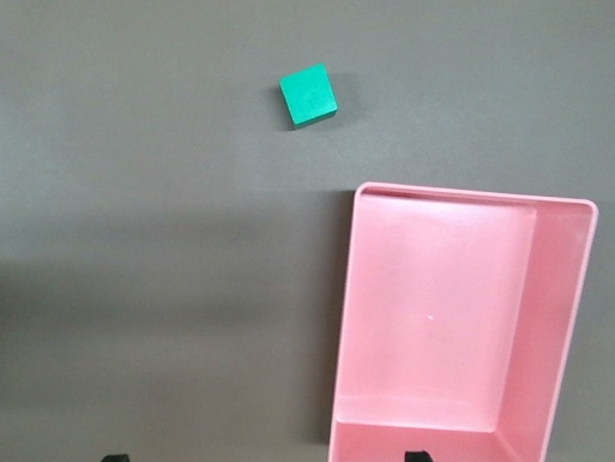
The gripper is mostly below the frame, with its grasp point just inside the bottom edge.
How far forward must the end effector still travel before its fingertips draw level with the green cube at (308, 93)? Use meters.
0.340 meters along the approach axis.

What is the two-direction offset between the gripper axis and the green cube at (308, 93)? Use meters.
You'd move 0.024 meters right and 0.225 meters up.

